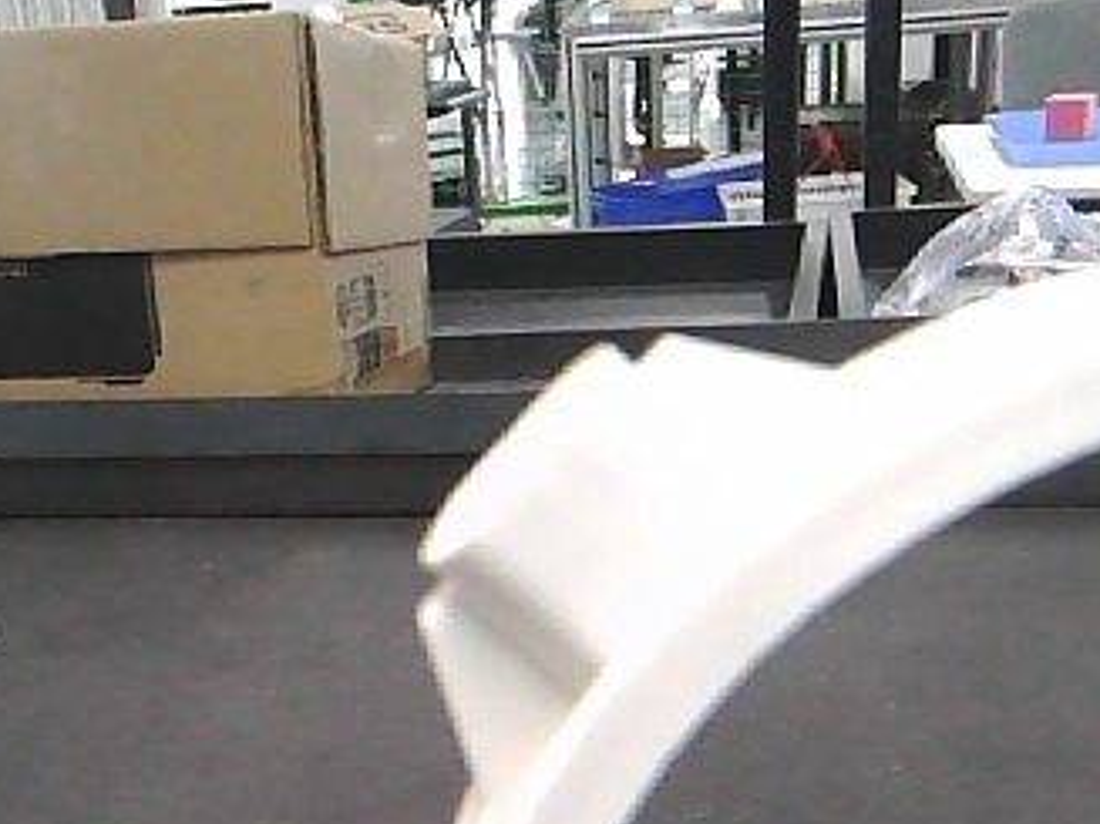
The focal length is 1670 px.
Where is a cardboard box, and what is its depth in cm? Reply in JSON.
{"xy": [139, 210], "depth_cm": 100.1}
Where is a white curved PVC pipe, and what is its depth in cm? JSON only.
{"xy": [684, 499], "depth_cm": 8.7}
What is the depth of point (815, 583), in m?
0.08
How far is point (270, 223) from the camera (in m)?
0.99
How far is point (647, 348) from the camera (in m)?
1.32
